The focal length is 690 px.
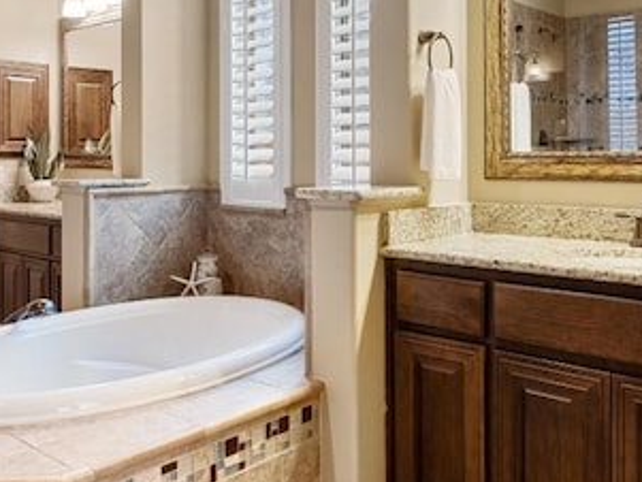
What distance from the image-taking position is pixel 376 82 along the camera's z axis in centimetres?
227

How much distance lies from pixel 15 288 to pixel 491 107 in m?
2.68

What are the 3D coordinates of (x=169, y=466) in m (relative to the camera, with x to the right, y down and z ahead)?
(-0.36, 0.53, 1.69)

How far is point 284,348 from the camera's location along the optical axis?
2.34 meters

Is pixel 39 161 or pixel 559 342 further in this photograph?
pixel 39 161

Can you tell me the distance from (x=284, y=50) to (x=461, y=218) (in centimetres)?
113

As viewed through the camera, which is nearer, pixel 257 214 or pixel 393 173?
pixel 393 173

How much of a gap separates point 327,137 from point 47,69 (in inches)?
87.2

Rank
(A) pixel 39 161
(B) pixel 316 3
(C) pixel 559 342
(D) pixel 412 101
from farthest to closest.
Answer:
(A) pixel 39 161
(B) pixel 316 3
(D) pixel 412 101
(C) pixel 559 342

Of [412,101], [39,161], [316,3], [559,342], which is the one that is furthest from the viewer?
[39,161]

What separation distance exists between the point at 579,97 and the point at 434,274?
31.9 inches

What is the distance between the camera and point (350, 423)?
6.87 feet

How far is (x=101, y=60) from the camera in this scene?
388cm

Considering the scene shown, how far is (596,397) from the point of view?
5.87ft

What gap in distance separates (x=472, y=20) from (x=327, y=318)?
1.20 metres

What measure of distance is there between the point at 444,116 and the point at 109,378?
64.1 inches

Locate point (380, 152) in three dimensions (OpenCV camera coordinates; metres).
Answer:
(0.20, -0.30, 2.31)

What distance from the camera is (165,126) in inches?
127

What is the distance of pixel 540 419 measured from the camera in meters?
1.89

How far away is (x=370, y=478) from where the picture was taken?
2154mm

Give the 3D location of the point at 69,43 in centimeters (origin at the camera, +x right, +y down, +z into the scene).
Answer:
(-156, -122, 410)

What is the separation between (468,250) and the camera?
206 cm

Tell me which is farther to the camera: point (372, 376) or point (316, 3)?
point (316, 3)
